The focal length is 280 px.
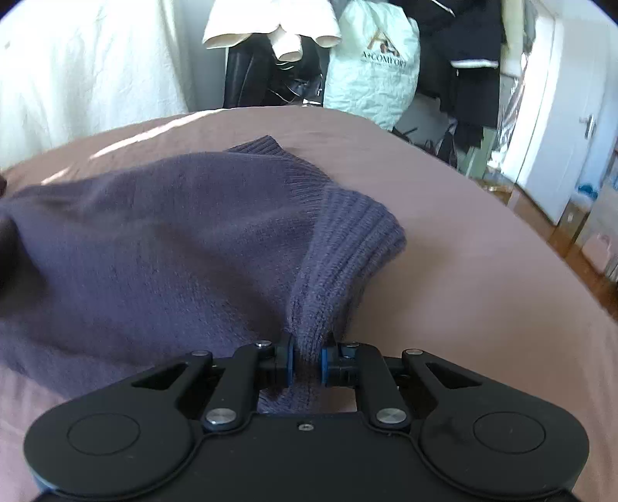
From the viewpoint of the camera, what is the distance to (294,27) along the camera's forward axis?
60.0cm

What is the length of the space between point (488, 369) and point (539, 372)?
56mm

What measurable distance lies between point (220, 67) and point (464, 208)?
3.209 ft

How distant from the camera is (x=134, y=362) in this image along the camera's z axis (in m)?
0.135

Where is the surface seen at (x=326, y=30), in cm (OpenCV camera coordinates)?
(6.1, -66.4, 60.4)

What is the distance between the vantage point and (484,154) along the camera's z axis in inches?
61.20

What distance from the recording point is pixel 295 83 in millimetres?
868

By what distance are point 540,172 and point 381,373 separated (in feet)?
8.482

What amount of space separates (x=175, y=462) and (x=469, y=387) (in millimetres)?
71

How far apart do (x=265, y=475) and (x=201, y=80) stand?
114.8 centimetres

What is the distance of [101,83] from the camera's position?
56.7 cm

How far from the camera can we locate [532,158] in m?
1.699

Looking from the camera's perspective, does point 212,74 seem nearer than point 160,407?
No

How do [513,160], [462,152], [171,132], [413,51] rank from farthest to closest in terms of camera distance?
[513,160]
[462,152]
[413,51]
[171,132]

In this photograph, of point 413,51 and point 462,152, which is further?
point 462,152

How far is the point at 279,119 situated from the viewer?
1.886 ft

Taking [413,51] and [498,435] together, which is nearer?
[498,435]

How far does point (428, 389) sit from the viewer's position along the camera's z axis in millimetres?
65

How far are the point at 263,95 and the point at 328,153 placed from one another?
0.604 meters

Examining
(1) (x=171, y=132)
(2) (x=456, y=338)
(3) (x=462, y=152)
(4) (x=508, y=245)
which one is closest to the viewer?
(2) (x=456, y=338)

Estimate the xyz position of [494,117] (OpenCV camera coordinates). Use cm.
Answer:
(80.0, -62.9, 88.9)

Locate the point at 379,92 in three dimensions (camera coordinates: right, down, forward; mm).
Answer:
(260, -601, 839)

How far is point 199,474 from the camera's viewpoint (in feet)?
0.127
